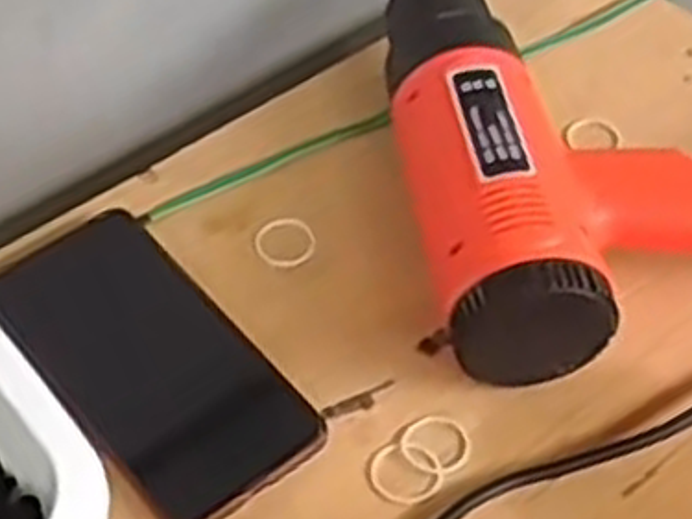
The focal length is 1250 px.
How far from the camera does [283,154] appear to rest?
638mm

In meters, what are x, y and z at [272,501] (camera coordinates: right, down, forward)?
(-0.030, 0.098, 0.515)

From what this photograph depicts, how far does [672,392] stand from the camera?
548mm

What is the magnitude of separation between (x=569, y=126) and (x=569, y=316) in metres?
0.17

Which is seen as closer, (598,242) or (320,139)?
(598,242)

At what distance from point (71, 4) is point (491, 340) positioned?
0.892 feet

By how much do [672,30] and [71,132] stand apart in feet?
1.10

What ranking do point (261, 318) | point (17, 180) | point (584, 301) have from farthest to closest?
point (17, 180) → point (261, 318) → point (584, 301)

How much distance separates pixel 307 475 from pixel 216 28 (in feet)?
0.90

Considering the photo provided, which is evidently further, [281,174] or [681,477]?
[281,174]

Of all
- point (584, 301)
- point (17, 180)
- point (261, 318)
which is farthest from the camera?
point (17, 180)

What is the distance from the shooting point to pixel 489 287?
508 millimetres

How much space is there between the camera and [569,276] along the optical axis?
0.50m

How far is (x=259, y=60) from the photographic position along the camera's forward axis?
0.71 meters

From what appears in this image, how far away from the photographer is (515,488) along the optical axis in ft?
1.69

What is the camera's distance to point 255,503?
51.3 centimetres

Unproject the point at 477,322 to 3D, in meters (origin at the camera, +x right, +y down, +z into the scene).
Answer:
(0.054, 0.026, 0.514)

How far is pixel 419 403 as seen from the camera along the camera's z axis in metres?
0.55

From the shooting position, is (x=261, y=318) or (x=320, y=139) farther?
(x=320, y=139)

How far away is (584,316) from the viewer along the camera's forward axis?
20.24 inches

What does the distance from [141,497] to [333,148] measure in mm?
211

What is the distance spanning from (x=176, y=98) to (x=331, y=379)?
0.20 meters

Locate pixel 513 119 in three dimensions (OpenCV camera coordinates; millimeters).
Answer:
(75, -63, 556)
